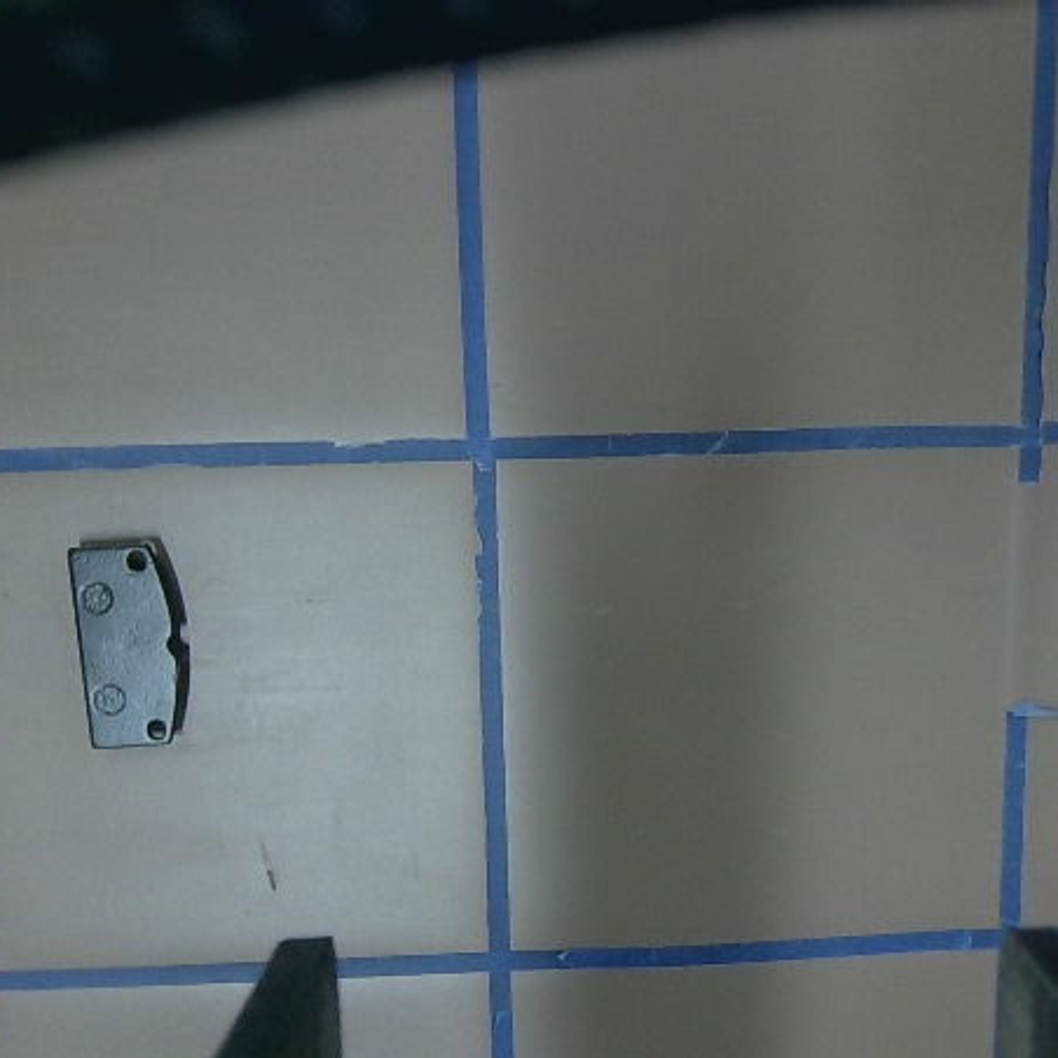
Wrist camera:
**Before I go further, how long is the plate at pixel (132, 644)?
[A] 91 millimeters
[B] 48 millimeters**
A

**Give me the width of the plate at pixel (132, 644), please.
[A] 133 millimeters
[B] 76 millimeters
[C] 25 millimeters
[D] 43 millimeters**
D

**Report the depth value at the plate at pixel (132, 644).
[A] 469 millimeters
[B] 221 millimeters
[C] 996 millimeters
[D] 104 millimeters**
A

